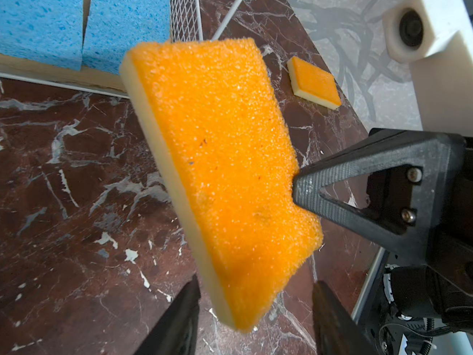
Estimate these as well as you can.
Splitting the image down the middle and listing items per half, on which half's list, left or right, does the blue sponge seen at (131, 8) not appear?
right

If a vertical crop line were drawn between the yellow sponge seen at (313, 85) and the blue sponge seen at (131, 8), which side, left or right, should you keep to retain the yellow sponge seen at (313, 85)?
right

If a gradient fades the image to black at its bottom edge, which of the yellow sponge seen at (313, 85) or the blue sponge seen at (131, 8) would be dimmed more?
the yellow sponge

To tow the orange sponge seen at (200, 92) farther from the yellow sponge seen at (313, 85), which way should the robot drag it, right or left?
left

Suppose the wrist-camera picture is spun 180 degrees. Of the blue sponge seen at (131, 8) or the yellow sponge seen at (313, 85), which ends up closer to the image's bottom?
the blue sponge

